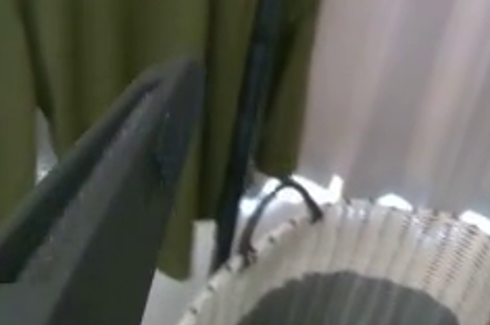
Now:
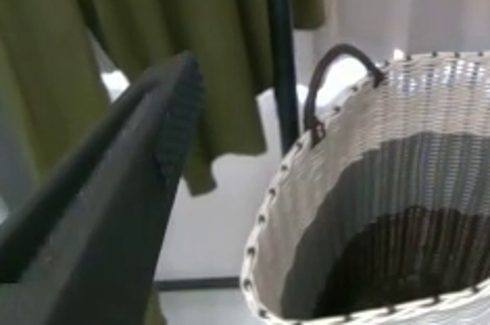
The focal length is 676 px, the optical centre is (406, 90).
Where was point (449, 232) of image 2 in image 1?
out of view
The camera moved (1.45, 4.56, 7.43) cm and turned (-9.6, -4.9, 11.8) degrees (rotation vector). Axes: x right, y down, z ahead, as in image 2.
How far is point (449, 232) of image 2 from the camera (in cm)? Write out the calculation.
Same point in image 1: out of view, so can't triangulate
Depth by eye ≈ 110.9 cm
